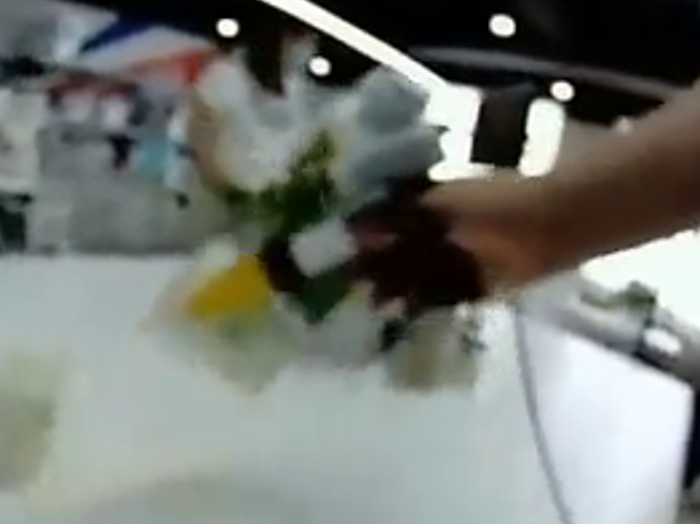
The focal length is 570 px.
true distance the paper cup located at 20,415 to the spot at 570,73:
529 centimeters
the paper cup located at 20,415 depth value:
32 centimeters
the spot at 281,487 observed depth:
45 centimeters
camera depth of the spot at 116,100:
491 centimeters
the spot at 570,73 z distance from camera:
473 centimeters
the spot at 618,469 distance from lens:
72 centimeters
